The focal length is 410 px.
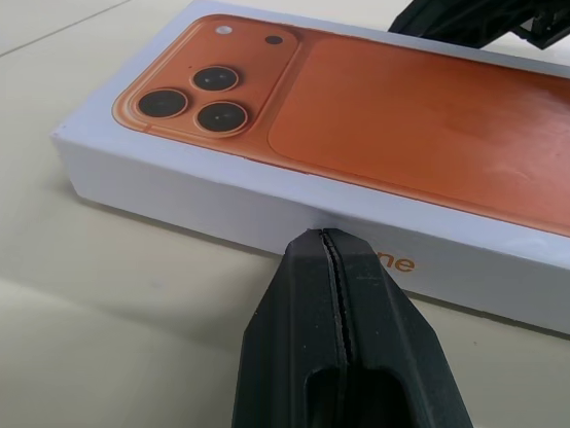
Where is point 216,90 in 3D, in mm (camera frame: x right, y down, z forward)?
(-21, -37, 121)

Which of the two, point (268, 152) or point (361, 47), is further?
point (361, 47)

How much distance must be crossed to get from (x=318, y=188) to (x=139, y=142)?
0.048 metres

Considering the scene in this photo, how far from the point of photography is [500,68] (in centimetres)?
13.9

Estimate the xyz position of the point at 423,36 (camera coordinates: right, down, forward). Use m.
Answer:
(0.057, -0.074, 0.165)

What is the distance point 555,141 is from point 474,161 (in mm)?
30

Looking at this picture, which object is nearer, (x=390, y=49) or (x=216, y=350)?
(x=216, y=350)

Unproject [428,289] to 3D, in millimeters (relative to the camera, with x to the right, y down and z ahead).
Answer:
(38, 20, 107)

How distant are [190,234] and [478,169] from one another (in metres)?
0.087

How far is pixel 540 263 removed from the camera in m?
0.086

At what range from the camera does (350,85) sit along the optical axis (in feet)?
0.416

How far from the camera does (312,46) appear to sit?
0.143 meters

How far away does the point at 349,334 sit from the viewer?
0.200 ft

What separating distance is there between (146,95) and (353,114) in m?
0.060

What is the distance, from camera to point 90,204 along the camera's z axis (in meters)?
0.138

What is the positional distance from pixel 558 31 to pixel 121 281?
0.671 feet

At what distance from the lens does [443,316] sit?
0.380 feet

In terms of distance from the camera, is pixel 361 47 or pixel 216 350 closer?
pixel 216 350

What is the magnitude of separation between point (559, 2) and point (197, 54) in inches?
5.95

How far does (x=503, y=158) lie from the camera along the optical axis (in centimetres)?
10.6

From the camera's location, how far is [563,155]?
0.357ft
